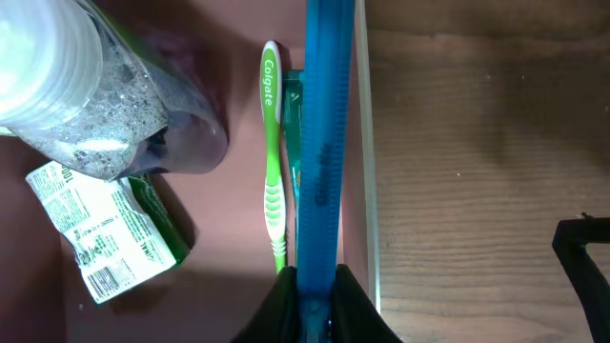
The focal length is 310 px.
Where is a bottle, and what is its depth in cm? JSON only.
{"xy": [100, 106], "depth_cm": 9.4}
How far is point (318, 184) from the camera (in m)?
0.072
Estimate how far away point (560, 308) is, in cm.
20.4
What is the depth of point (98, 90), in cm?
9.2
